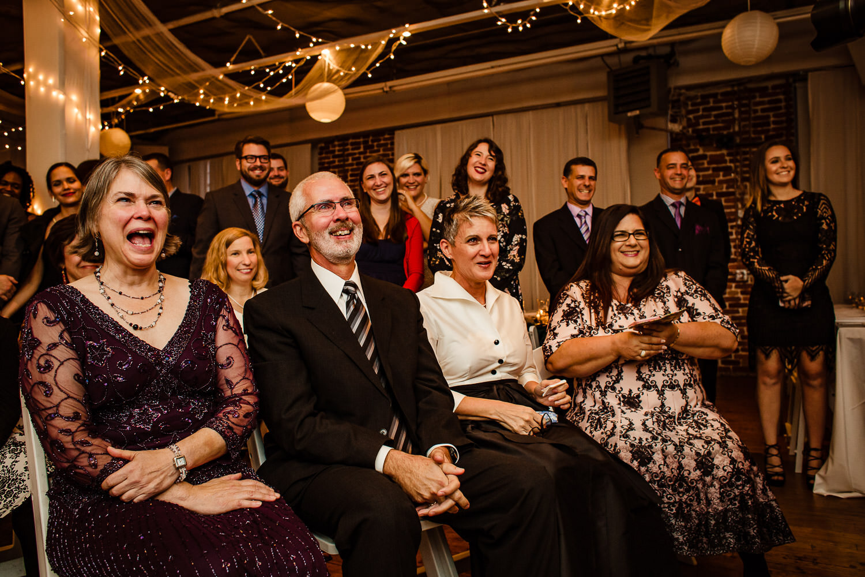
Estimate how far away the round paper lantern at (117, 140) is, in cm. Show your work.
Edge pixels: (99, 142), (131, 142)
True span ≈ 33.5 cm
Apparent span = 131 - 99 = 32 px
Focal length ≈ 620 px
Depth = focal length · true span / apparent span = 620 · 33.5 / 32 = 649.1 cm
